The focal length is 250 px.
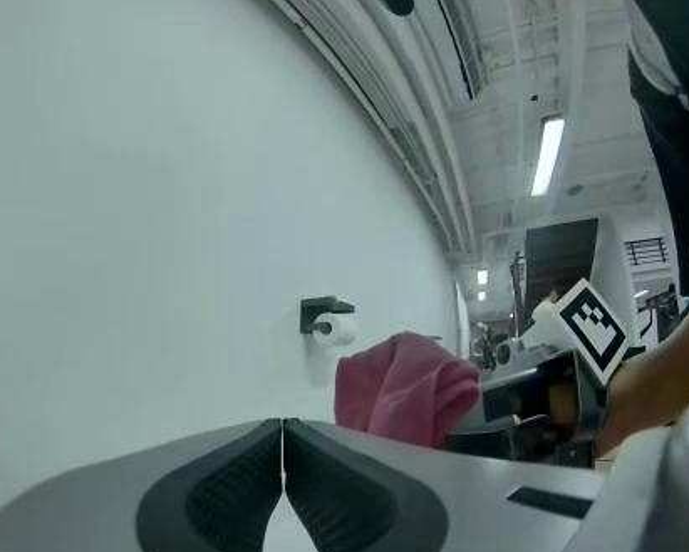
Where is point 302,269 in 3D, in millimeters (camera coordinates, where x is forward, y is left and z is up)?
(763, 125, 21)

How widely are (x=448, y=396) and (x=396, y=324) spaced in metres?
1.383

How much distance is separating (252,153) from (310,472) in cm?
75.0

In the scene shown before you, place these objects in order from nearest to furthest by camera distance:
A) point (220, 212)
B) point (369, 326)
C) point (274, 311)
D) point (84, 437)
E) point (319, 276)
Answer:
point (84, 437) → point (220, 212) → point (274, 311) → point (319, 276) → point (369, 326)

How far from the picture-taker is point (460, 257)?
4.471 meters

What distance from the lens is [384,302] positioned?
1.350 m

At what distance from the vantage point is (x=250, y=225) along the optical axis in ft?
1.969

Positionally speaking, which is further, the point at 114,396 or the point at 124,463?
the point at 114,396

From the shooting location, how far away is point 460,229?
3477 mm

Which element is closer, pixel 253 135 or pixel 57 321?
pixel 57 321

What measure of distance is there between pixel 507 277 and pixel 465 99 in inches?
157.22

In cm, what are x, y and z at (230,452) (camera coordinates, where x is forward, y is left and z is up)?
(6.6, 3.4, -5.8)

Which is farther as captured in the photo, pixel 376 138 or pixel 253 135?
pixel 376 138

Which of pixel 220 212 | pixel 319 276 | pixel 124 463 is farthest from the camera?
pixel 319 276

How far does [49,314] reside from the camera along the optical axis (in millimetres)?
201

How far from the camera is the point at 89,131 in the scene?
0.274 metres

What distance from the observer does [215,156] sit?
53.0 centimetres

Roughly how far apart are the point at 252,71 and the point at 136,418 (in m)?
1.054

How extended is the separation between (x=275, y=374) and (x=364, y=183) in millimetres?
1145

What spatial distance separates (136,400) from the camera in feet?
0.963

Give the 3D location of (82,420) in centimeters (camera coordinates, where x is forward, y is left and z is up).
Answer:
(20.9, 37.0, -21.4)

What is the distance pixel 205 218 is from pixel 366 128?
1.600 meters

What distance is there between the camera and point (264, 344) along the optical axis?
0.574m
